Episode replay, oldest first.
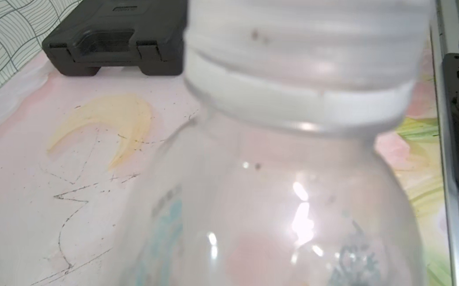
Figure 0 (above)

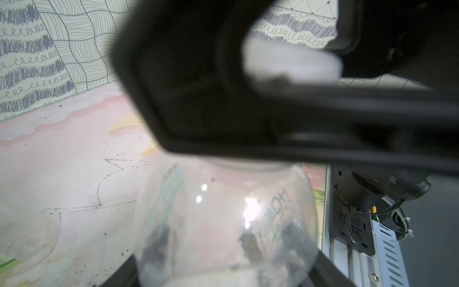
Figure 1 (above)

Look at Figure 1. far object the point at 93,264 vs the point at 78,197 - the point at 78,197
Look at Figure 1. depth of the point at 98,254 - 23.1 cm
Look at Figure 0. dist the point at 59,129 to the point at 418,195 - 49.2 cm
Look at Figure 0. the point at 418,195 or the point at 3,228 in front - the point at 418,195
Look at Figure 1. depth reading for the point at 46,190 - 28.2 cm
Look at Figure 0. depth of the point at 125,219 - 35.4 cm
